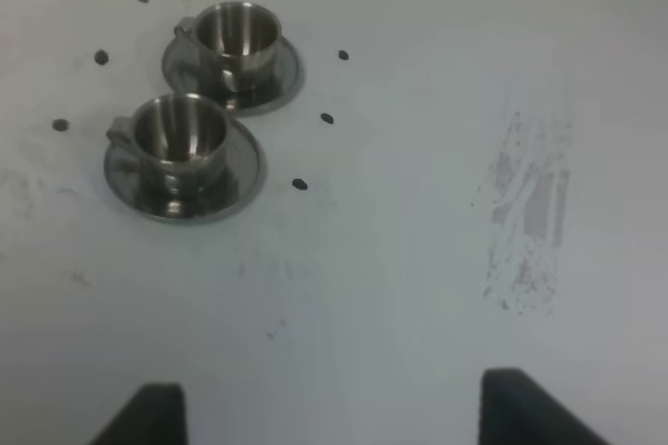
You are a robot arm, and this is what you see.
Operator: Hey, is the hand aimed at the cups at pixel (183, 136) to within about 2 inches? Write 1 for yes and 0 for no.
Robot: 0
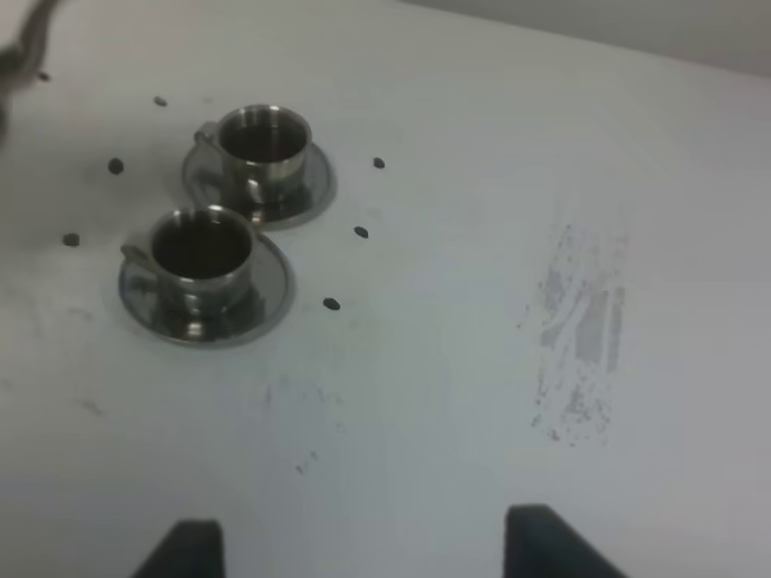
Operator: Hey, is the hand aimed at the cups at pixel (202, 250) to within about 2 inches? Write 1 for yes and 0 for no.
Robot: 0
